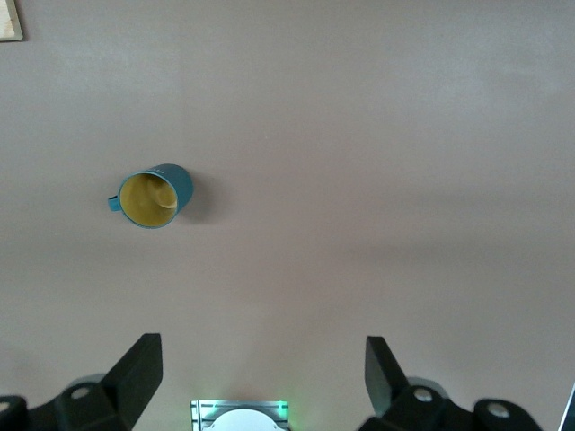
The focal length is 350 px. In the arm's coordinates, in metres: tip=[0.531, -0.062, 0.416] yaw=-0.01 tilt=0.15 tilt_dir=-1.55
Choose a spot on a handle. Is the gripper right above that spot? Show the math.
Handle: pixel (112, 202)
Where the gripper would land: (279, 186)
Error right in the picture ~ -0.237 m
Error up in the picture ~ -0.006 m
Picture right, in the arm's axes = (cos(yaw), sin(yaw)) = (cos(-0.01), sin(-0.01)) = (1.000, -0.010)
Picture up, in the arm's axes = (-sin(yaw), cos(yaw)) = (0.010, 1.000)
Move = error right * picture right + error up * picture up = -0.237 * (1.000, -0.010) + (-0.006) * (0.010, 1.000) = (-0.237, -0.004) m
Target = tip + move = (0.531, -0.062) + (-0.237, -0.004) = (0.294, -0.066) m
Length of the move = sqrt((-0.237)**2 + (-0.004)**2) = 0.237 m
Lined up (within 0.02 m)? 0.237 >= 0.02, so no
